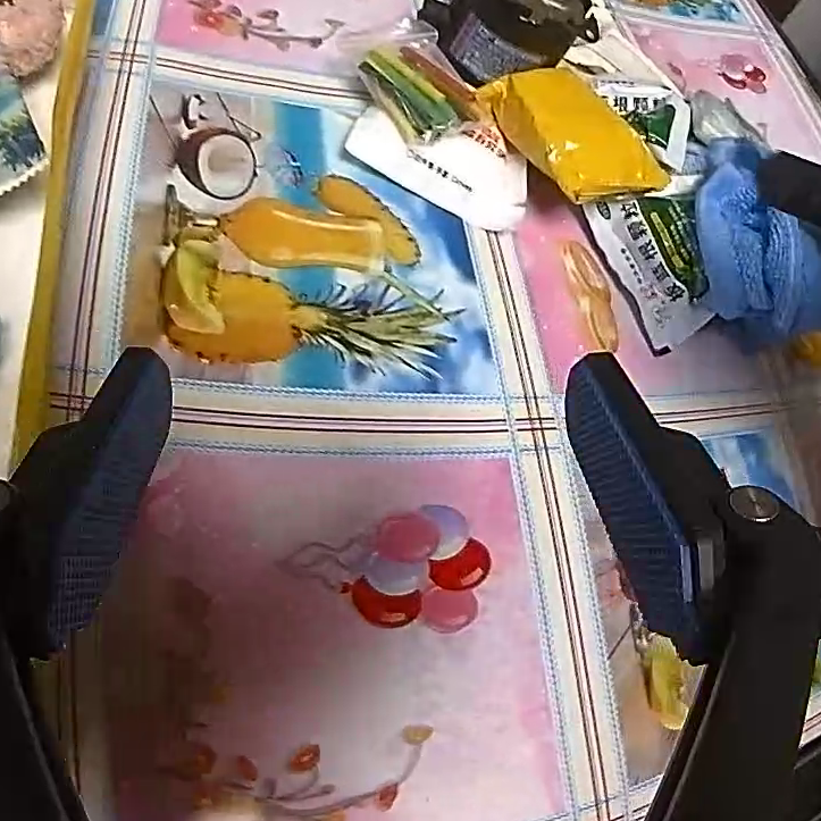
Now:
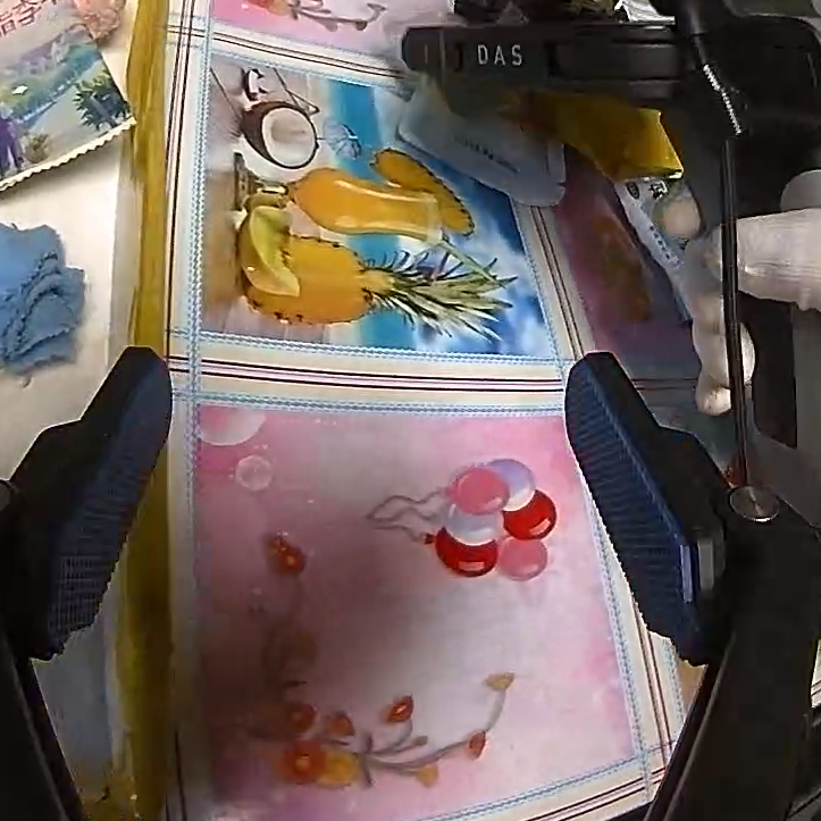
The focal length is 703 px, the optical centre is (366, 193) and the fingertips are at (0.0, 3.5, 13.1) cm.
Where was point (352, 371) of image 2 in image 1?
[275, 413]
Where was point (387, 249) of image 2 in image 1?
[322, 283]
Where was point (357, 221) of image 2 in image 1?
[292, 254]
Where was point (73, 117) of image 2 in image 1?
out of view
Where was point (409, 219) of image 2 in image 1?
[349, 250]
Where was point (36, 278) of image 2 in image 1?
out of view
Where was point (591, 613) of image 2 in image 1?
[524, 666]
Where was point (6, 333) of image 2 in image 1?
out of view
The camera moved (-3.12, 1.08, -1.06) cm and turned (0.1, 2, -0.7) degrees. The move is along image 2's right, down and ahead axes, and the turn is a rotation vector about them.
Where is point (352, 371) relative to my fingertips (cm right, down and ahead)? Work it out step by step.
Match in image 1: (275, 413)
Lens distortion: small
With the camera's turn undone = (275, 413) rotated by (-0.1, -2, 0.7) degrees = (247, 414)
Disparity in x = 247 - 352 = -105 px
Pixels from centre = 247 - 366 = -119 px
Depth = (focal length * move right - pixels from centre * move ahead) / disparity = (703 * (-3.12) - (-119) * (-1.06)) / (-105) = (-2193.36 - 126.14) / (-105) = -2319.5 / (-105) = 22.1 cm
Right of the camera = (x - centre x) * depth / focal length = (352 - 366) * 22.1 / 703 = -0.4 cm
Down from the camera = (y - centre y) * depth / focal length = (371 - 193) * 22.1 / 703 = 5.6 cm
Offset = (right, down, depth) - fingertips = (-0.4, 5.6, 22.1) - (0.0, 3.5, 13.1) = (-0.4, 2.1, 9.0) cm
Between the fingers? no
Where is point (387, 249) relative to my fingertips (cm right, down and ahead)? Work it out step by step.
Match in image 1: (322, 283)
Lens distortion: small
With the camera's turn undone = (322, 283) rotated by (-0.1, -2, 0.7) degrees = (296, 284)
Disparity in x = 296 - 387 = -91 px
Pixels from centre = 296 - 366 = -70 px
Depth = (focal length * move right - pixels from centre * move ahead) / disparity = (703 * (-3.12) - (-70) * (-1.06)) / (-91) = (-2193.36 - 74.2) / (-91) = -2267.56 / (-91) = 24.9 cm
Right of the camera = (x - centre x) * depth / focal length = (387 - 366) * 24.9 / 703 = 0.7 cm
Down from the camera = (y - centre y) * depth / focal length = (249 - 193) * 24.9 / 703 = 2.0 cm
Offset = (right, down, depth) - fingertips = (0.7, 2.0, 24.9) - (0.0, 3.5, 13.1) = (0.7, -1.5, 11.8) cm
Between the fingers? no
